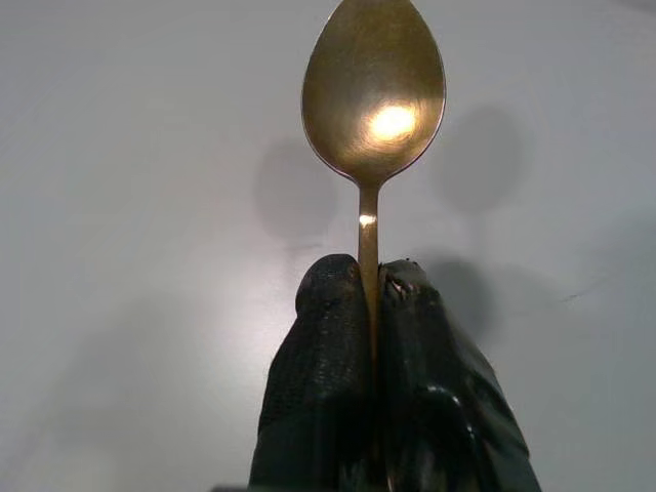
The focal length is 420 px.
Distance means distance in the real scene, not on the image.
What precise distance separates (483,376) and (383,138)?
7.1 cm

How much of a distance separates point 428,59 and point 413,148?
0.023 meters

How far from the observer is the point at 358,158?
0.115m

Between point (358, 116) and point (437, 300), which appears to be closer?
point (437, 300)

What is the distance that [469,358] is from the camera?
6.5cm

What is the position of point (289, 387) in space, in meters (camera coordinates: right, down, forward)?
(-0.006, 0.022, 0.064)

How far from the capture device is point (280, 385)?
6.5 cm

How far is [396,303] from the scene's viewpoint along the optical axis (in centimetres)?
7.6

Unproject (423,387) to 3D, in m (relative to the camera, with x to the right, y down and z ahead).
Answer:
(0.013, 0.021, 0.061)

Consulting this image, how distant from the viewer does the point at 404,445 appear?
0.208ft

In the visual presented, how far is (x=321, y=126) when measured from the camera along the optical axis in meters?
0.118

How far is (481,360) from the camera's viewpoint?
0.221 feet

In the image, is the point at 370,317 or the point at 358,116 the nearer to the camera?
the point at 370,317

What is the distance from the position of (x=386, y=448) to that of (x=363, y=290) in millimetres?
30

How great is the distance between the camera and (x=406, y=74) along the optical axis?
4.37 inches

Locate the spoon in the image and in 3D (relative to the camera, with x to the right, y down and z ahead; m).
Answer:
(373, 97), at (0.011, -0.041, 0.114)
